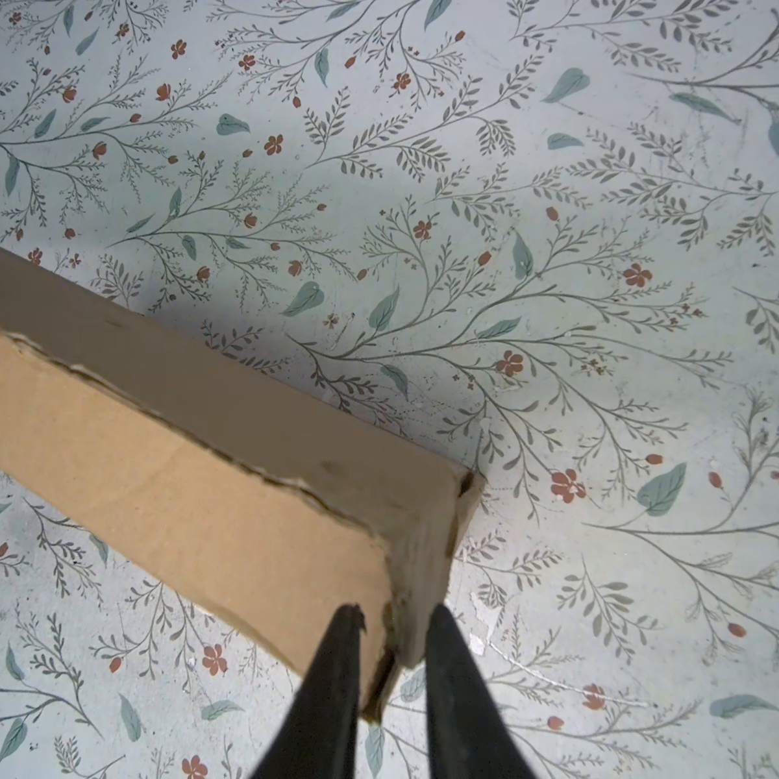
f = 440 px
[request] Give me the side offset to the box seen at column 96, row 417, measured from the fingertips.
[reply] left by 9.6 cm
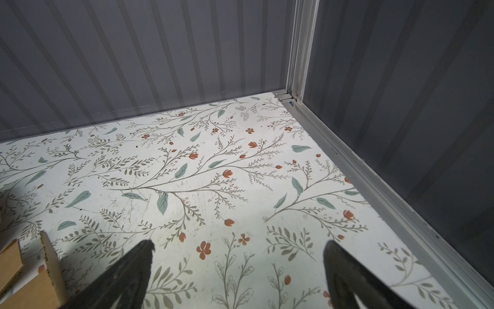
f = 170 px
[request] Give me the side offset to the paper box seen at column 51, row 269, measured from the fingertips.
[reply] left by 16.8 cm
